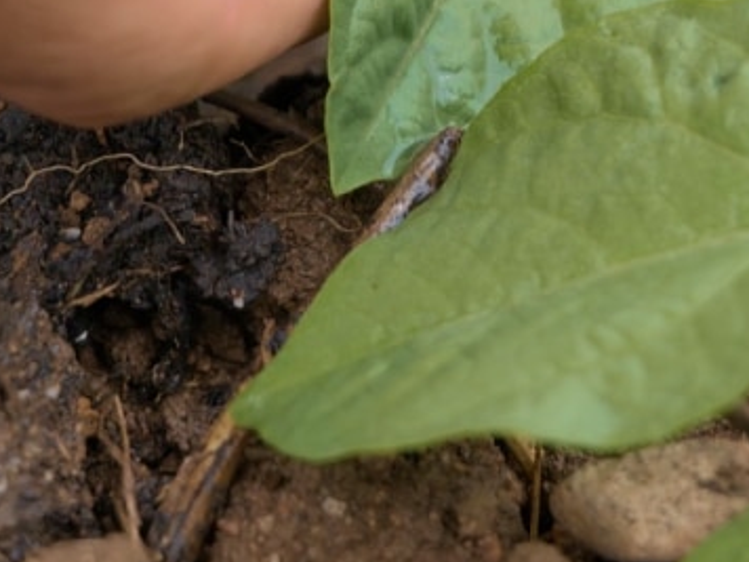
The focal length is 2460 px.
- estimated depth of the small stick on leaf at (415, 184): 20.0 cm
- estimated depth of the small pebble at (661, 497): 18.4 cm
